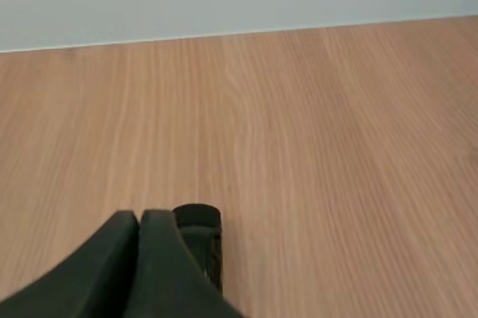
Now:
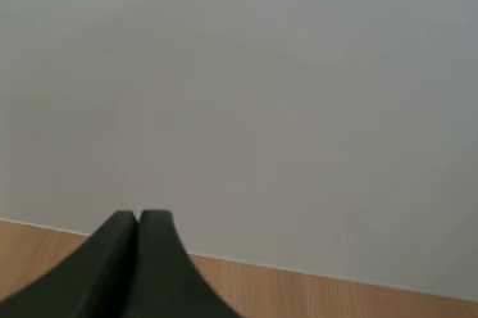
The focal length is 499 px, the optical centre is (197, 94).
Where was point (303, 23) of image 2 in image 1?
out of view
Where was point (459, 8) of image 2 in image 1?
out of view
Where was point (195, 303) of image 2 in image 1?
on the gripper
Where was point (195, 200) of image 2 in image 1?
out of view
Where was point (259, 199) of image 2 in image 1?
out of view
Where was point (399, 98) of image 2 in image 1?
out of view
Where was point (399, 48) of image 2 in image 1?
out of view
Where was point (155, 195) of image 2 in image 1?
out of view
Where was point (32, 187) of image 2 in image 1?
out of view
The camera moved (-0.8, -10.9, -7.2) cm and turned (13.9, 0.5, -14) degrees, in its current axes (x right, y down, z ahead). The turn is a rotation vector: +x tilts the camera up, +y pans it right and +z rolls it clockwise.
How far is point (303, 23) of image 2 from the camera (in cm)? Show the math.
Same point in image 1: out of view, so can't triangulate
Depth by eye ≈ 40.7 cm
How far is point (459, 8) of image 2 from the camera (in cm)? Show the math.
Same point in image 1: out of view, so can't triangulate
Depth by eye ≈ 39.2 cm
